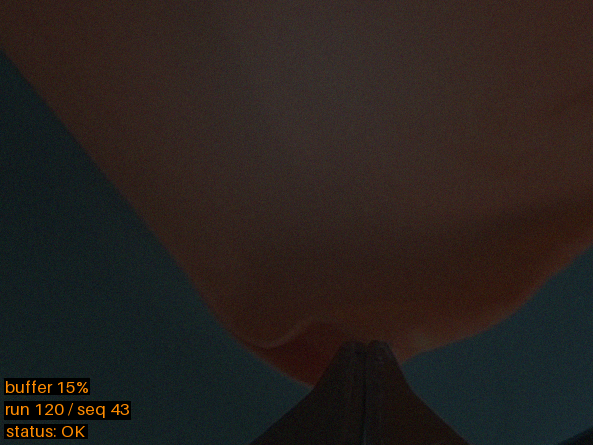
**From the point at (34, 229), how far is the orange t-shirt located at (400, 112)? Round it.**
0.11m.

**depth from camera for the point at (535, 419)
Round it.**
0.33m.

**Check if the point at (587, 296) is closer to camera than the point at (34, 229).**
No.

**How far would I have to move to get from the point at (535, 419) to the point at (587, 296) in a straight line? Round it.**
0.10m.

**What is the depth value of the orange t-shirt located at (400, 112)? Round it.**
0.18m.

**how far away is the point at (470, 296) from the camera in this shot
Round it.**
0.22m.

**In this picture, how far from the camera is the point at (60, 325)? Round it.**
0.20m.

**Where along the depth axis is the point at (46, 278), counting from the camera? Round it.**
0.19m.

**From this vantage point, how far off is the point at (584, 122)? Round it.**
0.19m.

